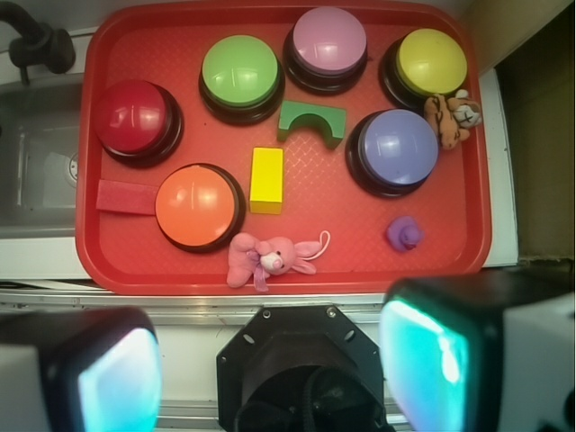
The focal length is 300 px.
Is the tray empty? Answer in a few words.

No, it holds several things.

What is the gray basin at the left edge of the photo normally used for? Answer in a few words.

Washing things

what is distance of the block at pixel (266, 180) to the camera
(in metres)

0.278

Check whether the distance from the camera to pixel (177, 15) exceeds 0.6 metres. (yes/no)

No.

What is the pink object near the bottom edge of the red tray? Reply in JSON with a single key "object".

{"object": "stuffed toy bunny"}

Pixel (14, 162) and the block at pixel (266, 180): distance? (in metres)

0.274

